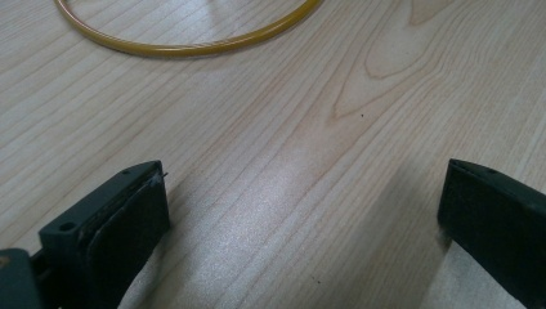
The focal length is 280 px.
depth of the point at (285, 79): 4.9 inches
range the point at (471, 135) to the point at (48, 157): 6.7 inches
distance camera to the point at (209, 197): 4.0 inches
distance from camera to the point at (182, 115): 4.7 inches
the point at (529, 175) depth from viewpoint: 4.0 inches
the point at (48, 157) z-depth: 4.4 inches
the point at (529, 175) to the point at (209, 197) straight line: 4.6 inches
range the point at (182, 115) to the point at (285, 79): 1.9 inches
